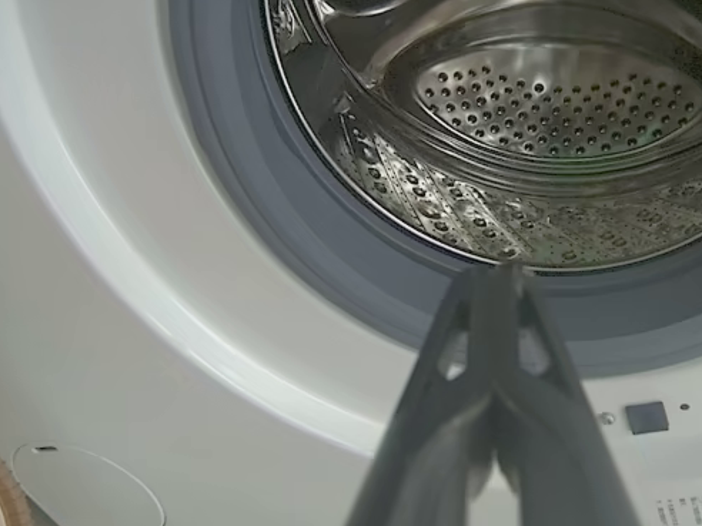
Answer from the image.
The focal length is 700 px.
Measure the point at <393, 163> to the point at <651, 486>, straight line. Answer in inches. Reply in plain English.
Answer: The distance is about 16.4 in.
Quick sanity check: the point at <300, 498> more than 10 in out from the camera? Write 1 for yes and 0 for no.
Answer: 1
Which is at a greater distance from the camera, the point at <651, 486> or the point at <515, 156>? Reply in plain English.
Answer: The more distant is the point at <515, 156>.
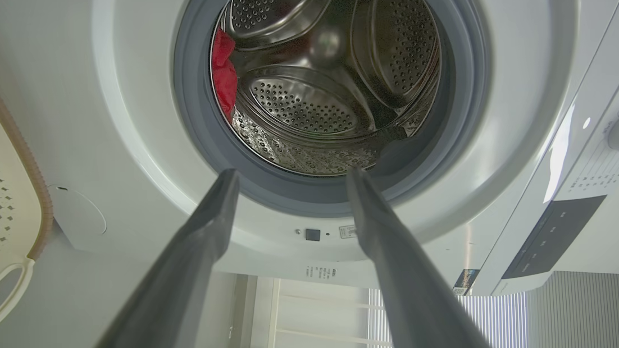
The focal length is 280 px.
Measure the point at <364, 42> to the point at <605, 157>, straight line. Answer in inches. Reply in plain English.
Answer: The distance is about 18.0 in.
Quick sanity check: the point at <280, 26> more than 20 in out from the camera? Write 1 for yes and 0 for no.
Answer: 1
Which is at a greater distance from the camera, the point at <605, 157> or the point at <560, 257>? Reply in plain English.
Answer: The more distant is the point at <560, 257>.
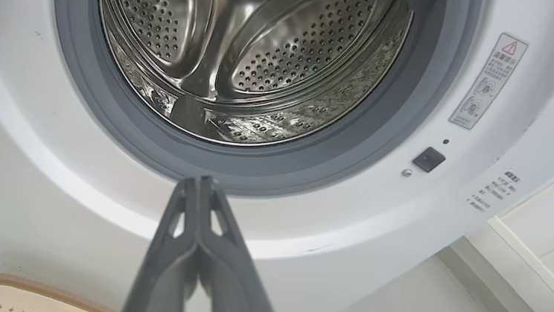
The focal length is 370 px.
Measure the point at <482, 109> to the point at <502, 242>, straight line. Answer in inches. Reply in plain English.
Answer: The distance is about 69.0 in.
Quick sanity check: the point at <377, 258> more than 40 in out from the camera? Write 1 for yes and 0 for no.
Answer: 0
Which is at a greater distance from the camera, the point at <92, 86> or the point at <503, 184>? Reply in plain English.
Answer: The more distant is the point at <503, 184>.
